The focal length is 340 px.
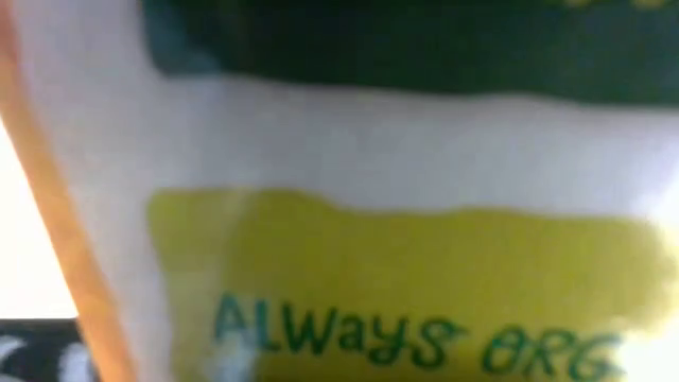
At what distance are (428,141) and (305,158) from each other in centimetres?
1.7

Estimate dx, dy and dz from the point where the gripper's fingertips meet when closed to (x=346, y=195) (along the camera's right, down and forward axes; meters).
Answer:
(-0.010, -0.018, -0.062)

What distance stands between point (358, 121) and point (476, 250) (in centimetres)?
2.4

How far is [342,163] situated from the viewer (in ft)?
0.152

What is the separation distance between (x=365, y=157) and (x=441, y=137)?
0.010 metres

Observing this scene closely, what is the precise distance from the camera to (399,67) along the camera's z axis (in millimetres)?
44

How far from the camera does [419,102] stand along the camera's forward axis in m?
0.044

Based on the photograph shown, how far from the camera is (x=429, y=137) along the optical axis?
0.148 ft

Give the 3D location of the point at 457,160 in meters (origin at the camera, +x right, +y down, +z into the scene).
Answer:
(0.015, -0.004, 0.045)

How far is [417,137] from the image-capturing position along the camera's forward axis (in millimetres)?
45

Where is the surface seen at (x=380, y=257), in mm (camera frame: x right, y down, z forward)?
(5, 9, 47)

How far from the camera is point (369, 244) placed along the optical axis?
0.047 meters

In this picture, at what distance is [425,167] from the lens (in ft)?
0.150

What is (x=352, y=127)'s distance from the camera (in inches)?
1.79

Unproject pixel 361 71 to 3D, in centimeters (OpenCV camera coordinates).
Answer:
(0.2, -1.6, 4.4)

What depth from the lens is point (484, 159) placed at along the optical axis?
0.045 meters

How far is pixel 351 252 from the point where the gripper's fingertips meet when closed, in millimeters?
63
